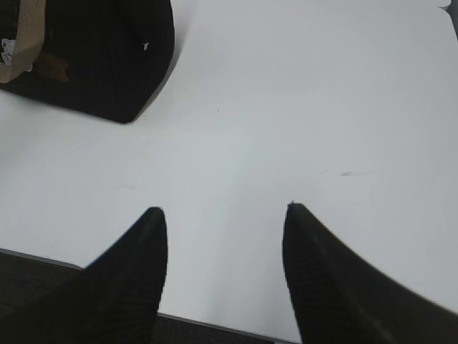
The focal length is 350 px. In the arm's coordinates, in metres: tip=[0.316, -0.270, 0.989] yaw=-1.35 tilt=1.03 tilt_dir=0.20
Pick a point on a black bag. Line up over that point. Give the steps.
Black bag: pixel (94, 54)
Spot straight below the gripper: (215, 331)
Gap right in the image ≈ -0.131 m
Gap up in the image ≈ 0.261 m
Image right, in the arm's axes = (cos(yaw), sin(yaw)) = (cos(-1.35), sin(-1.35)) = (0.219, -0.976)
Image up, in the arm's axes = (-sin(yaw), cos(yaw)) = (0.976, 0.219)
Move = gap right * image right + gap up * image up = -0.131 * (0.219, -0.976) + 0.261 * (0.976, 0.219) = (0.226, 0.185) m
Goal = tip + move = (0.316, -0.270) + (0.226, 0.185) = (0.542, -0.085) m
Distance to move = sqrt(0.226^2 + 0.185^2) = 0.292 m
Lined up to begin with (within 0.02 m)? 0.292 >= 0.02, so no
